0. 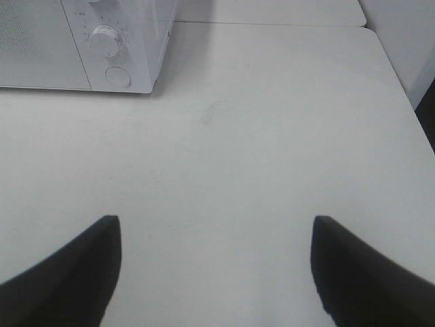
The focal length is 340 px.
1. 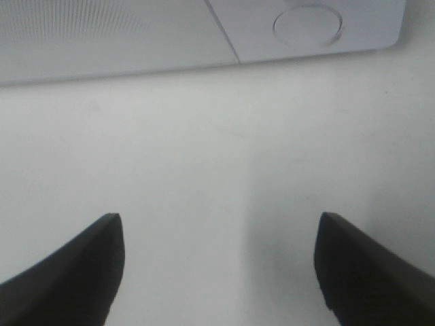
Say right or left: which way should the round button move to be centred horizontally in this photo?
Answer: left
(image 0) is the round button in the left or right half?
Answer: left
